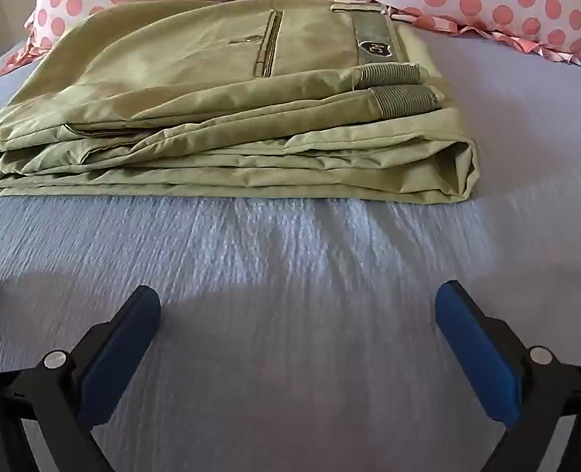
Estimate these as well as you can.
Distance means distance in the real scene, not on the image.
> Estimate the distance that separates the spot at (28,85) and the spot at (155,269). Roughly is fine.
A straight line from the spot at (28,85) to the spot at (155,269) would be 8 inches long.
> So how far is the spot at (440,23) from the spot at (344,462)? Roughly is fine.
distance from the spot at (440,23) to the spot at (344,462) is roughly 15 inches
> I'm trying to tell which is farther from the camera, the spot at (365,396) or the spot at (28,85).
Of the spot at (365,396) and the spot at (28,85), the more distant from the viewpoint is the spot at (28,85).
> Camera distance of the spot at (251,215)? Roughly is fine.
In this image, the depth of the spot at (251,215) is roughly 5 inches.
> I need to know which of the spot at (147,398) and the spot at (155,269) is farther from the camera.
Between the spot at (147,398) and the spot at (155,269), the more distant from the lens is the spot at (155,269).
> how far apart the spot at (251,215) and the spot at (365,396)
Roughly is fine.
The estimated distance from the spot at (365,396) to the spot at (251,215) is 3 inches.
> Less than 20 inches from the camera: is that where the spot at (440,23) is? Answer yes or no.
yes
